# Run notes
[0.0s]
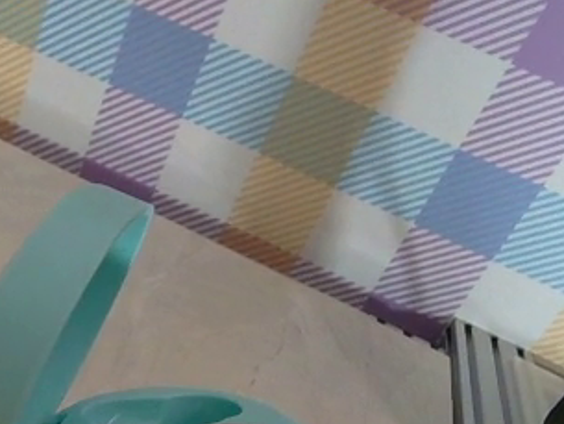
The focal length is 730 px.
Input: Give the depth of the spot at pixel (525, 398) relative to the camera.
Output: Roughly 28.4 inches from the viewpoint.
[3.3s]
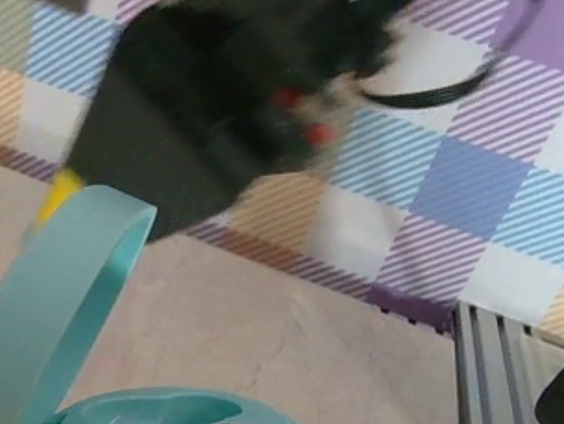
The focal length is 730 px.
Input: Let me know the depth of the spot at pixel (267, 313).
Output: 26.6 inches, roughly.
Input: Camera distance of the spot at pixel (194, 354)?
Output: The spot at pixel (194, 354) sits about 23.1 inches away.
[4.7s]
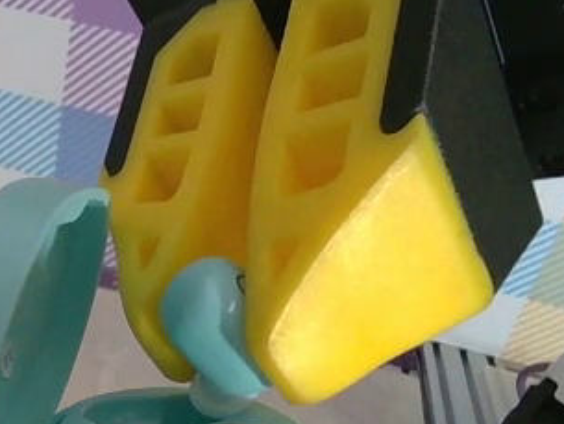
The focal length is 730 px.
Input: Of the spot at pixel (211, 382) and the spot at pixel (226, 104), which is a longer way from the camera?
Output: I'd go with the spot at pixel (226, 104).
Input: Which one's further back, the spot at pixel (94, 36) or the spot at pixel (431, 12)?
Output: The spot at pixel (94, 36) is further away.
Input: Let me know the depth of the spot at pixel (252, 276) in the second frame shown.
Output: It's about 28.6 inches away.
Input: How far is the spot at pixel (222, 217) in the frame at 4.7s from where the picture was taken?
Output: It's about 4.6 inches away.
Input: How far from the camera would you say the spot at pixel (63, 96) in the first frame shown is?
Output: It's roughly 31.0 inches from the lens.
